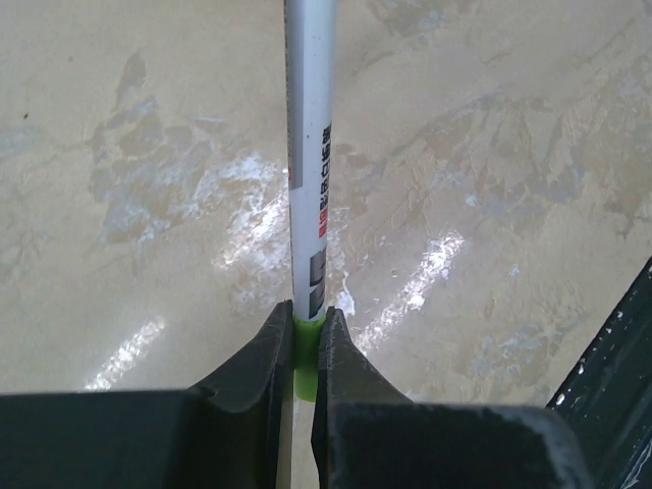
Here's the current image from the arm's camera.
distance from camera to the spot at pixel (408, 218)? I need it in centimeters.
25.2 centimeters
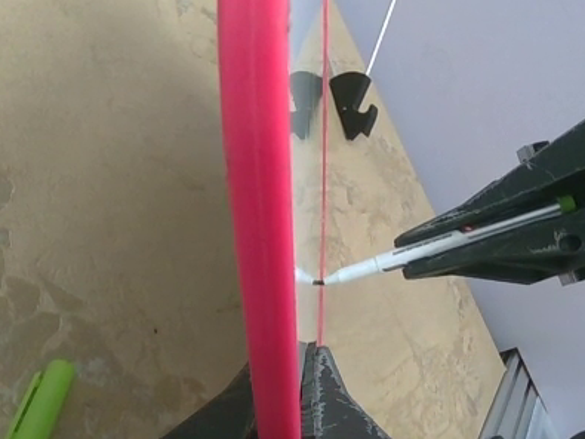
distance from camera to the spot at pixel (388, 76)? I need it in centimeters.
75.1 centimeters
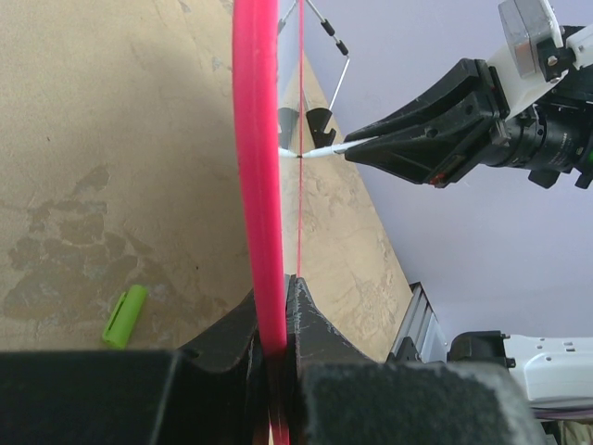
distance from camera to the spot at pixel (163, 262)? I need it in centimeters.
26.9 centimeters
